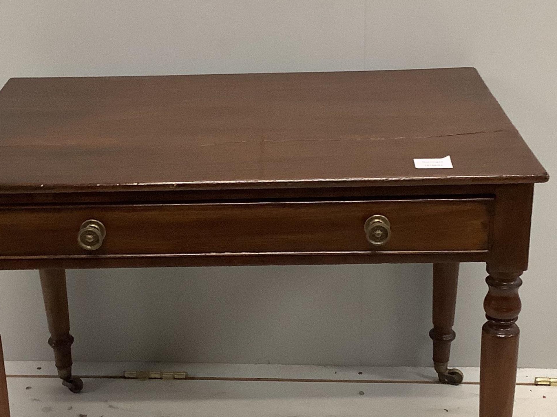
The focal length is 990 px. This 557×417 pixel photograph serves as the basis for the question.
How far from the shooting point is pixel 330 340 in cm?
229

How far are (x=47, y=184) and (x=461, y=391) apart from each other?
1.13 meters

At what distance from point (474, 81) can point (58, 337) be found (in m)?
1.06

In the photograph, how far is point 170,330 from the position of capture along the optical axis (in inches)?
90.9

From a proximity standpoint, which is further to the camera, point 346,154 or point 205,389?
point 205,389

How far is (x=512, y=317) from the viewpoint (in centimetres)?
162

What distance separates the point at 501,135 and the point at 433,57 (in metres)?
0.44

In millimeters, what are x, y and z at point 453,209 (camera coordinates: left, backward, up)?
(-274, -1552, -3)

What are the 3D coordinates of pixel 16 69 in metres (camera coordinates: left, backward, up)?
(0.56, -2.11, 0.29)

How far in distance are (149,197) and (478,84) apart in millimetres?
738

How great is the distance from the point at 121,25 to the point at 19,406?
2.88 feet

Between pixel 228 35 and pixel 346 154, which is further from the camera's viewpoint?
pixel 228 35

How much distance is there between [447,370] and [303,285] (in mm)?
384

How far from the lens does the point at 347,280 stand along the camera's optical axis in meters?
2.24

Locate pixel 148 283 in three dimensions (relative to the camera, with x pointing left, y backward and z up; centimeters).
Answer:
(30, -228, -17)

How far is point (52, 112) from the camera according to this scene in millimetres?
1837

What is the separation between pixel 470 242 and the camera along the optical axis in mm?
1570

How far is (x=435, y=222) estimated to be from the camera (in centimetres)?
156

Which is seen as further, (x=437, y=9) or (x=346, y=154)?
(x=437, y=9)

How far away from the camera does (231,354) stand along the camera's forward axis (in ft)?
7.61

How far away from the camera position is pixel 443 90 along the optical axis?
74.9 inches
